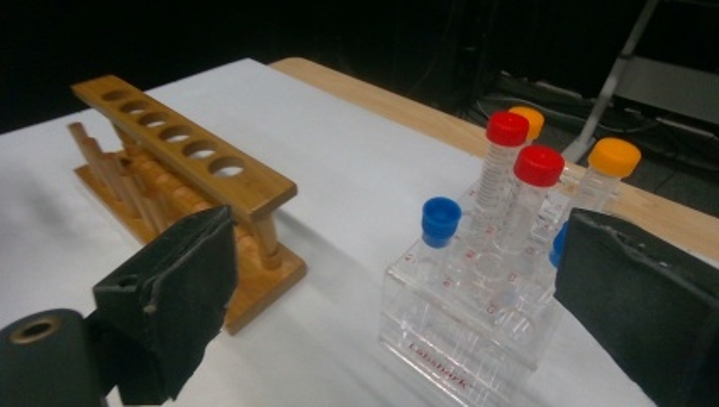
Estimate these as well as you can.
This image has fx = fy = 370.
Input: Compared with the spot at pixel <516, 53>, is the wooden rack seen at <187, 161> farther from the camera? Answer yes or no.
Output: No
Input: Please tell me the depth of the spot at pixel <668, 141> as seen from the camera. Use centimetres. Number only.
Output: 162.6
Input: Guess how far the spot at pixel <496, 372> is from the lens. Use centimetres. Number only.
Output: 17.5
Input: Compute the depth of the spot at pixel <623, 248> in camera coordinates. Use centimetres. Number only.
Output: 7.0
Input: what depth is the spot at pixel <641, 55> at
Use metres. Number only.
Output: 1.323
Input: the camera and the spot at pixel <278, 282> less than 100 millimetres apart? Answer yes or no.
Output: No
